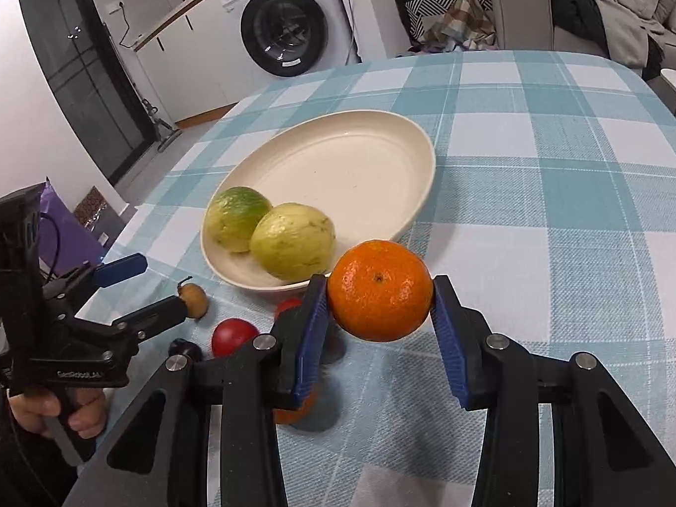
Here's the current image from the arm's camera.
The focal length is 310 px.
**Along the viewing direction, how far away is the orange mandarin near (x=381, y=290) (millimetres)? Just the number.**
102

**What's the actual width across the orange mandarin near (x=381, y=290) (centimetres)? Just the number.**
3.9

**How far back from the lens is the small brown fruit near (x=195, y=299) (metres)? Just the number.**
0.182

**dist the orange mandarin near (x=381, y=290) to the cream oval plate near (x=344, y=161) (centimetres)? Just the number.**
18.6

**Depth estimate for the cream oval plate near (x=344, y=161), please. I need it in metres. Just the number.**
0.271

